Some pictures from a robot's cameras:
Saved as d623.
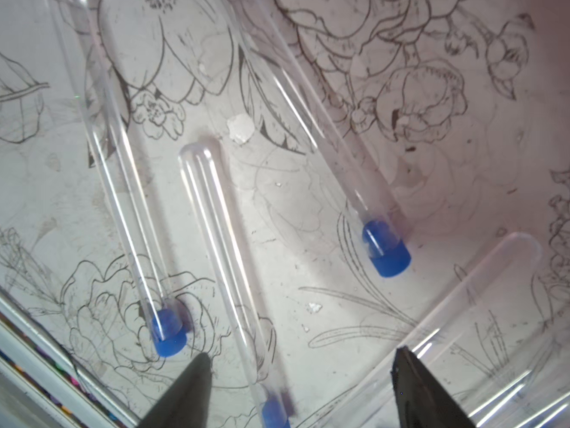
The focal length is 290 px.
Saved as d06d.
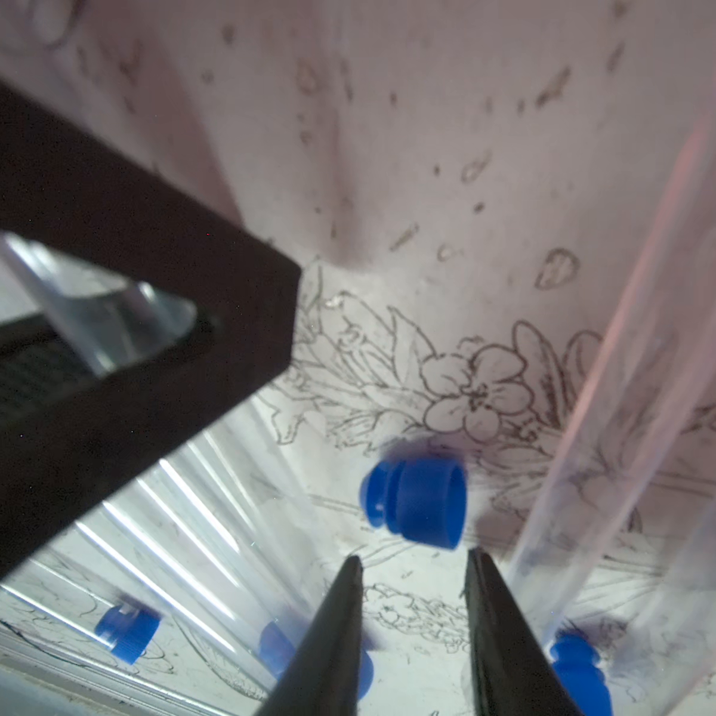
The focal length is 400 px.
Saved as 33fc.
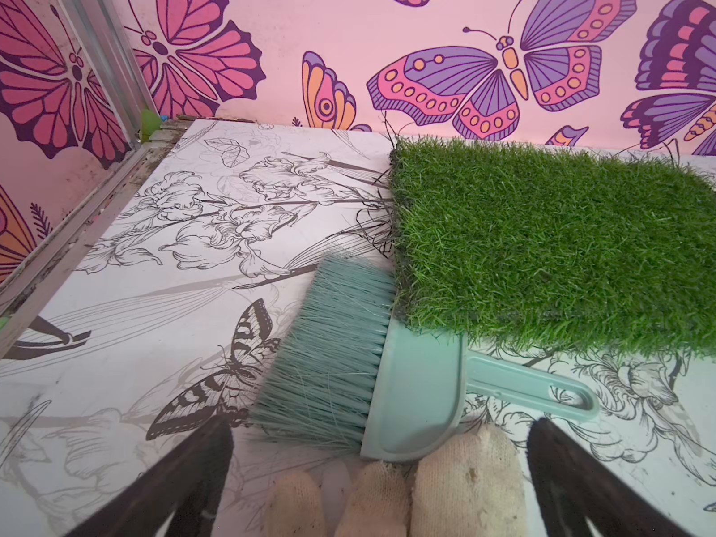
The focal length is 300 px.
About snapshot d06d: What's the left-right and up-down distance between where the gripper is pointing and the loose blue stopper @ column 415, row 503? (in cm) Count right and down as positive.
(-0.1, -2.6)
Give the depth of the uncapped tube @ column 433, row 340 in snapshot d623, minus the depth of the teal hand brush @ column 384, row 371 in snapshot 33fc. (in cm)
-4.0
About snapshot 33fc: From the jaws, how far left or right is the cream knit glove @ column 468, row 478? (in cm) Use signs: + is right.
4.1
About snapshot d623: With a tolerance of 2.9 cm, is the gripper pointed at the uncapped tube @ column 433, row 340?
no
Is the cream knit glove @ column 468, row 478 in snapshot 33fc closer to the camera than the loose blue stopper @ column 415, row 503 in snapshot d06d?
no
